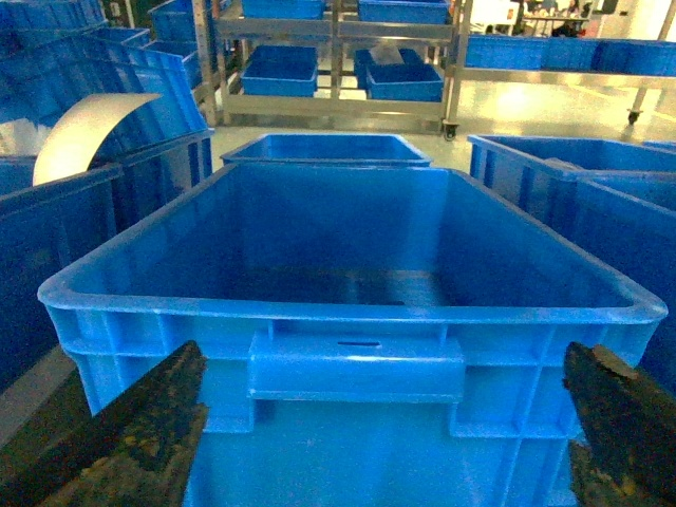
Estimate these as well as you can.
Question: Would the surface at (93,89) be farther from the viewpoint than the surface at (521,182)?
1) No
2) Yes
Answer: 1

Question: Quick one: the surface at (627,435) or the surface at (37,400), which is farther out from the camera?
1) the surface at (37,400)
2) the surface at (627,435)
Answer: 1

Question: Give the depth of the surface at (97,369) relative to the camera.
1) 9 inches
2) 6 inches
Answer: 1

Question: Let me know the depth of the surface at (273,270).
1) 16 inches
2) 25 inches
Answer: 2

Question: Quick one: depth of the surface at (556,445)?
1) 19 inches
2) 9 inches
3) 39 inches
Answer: 2

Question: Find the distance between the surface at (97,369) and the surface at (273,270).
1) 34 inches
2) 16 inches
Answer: 2

